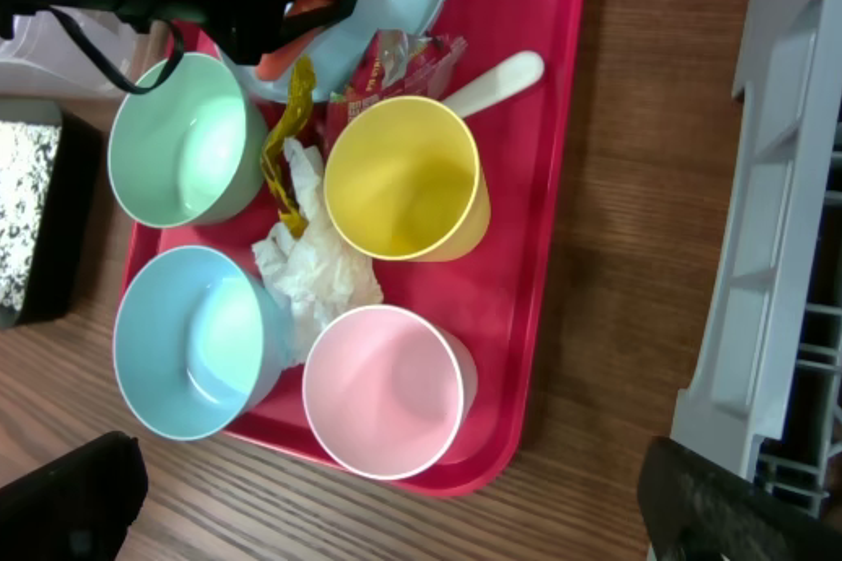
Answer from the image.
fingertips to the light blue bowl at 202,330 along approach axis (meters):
0.25
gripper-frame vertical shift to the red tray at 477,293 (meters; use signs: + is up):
-0.07
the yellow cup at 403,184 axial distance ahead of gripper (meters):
0.22
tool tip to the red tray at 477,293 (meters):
0.22
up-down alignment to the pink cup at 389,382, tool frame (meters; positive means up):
-0.12
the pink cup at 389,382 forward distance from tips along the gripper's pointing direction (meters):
0.18
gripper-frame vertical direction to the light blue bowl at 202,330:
down
